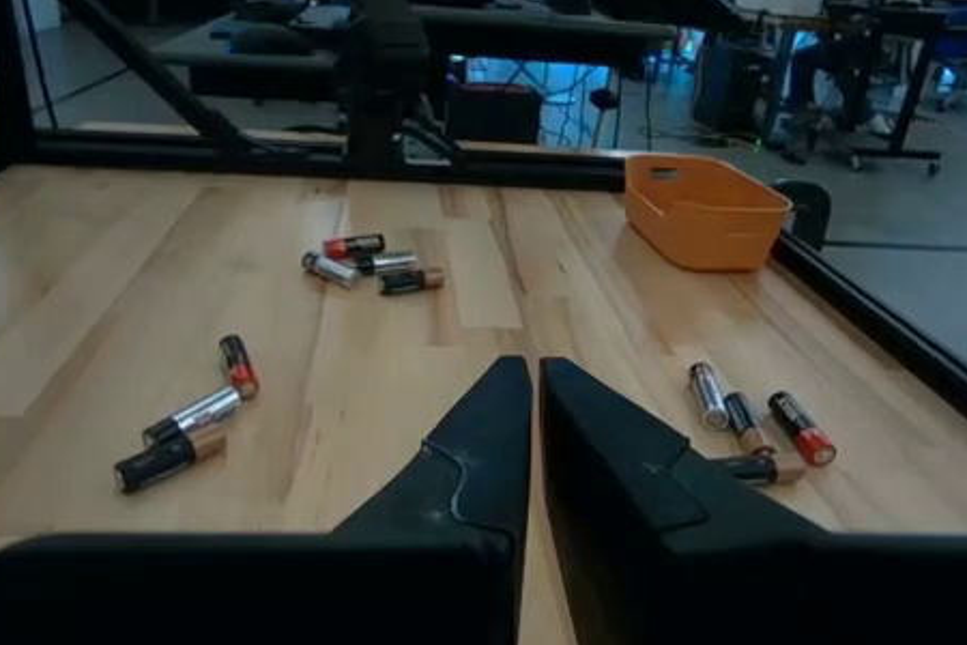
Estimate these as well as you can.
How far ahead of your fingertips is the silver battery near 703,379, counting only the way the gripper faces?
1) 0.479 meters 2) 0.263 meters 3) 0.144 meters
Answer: 2
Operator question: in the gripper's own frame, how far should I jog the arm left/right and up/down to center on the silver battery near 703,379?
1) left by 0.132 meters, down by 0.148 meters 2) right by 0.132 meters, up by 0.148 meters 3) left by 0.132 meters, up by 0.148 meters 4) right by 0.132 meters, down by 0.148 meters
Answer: 4
